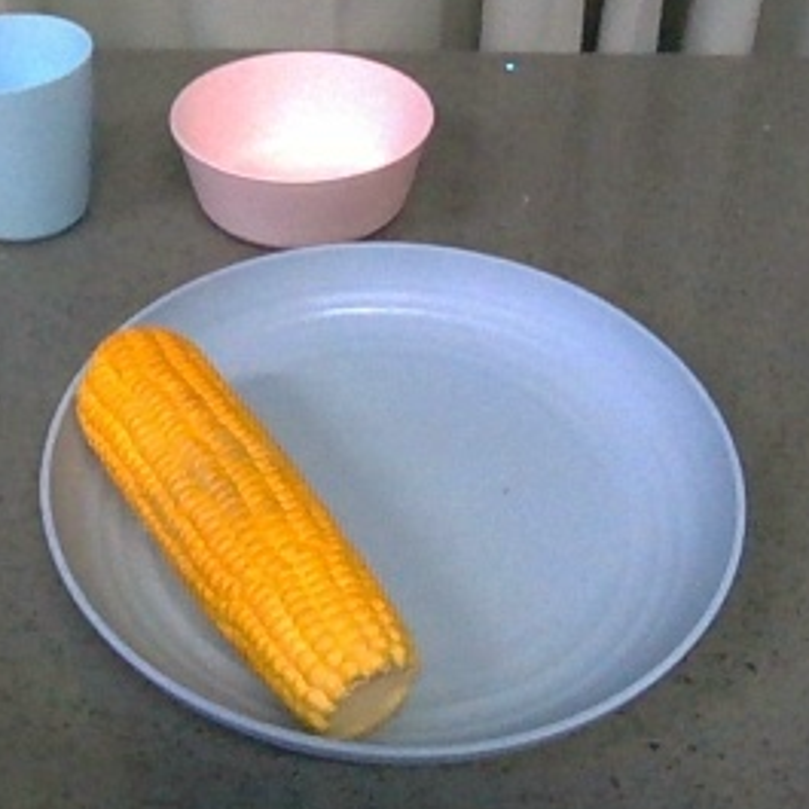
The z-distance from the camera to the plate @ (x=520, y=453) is 430 mm.
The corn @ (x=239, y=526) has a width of 44 mm.
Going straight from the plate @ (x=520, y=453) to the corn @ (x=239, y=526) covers 127 mm.
